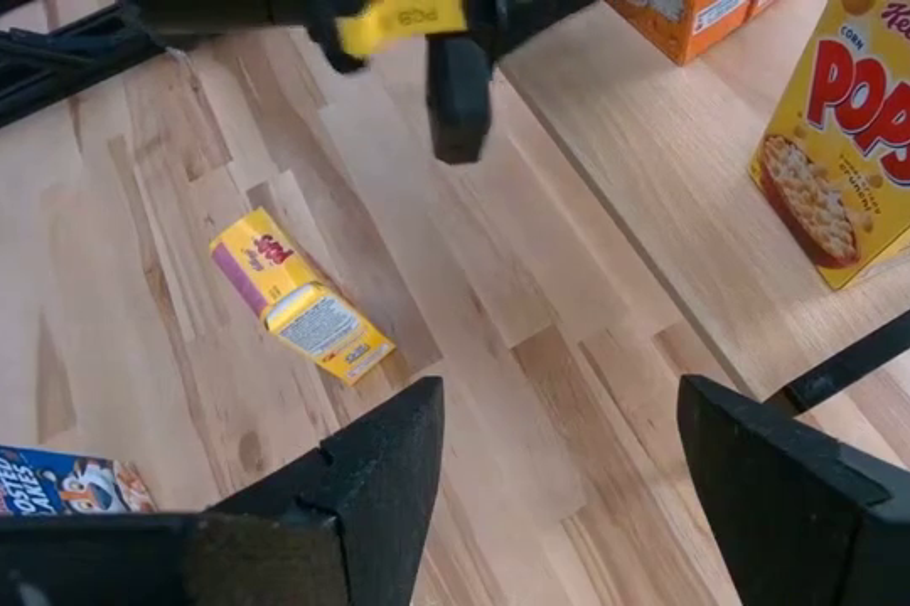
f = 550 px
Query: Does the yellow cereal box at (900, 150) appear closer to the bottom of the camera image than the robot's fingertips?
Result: No.
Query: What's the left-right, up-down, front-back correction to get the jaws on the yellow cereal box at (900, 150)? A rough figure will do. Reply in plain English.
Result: To touch the yellow cereal box at (900, 150), the robot must shift its gripper 4 inches to the right, 2 inches up and 3 inches forward.
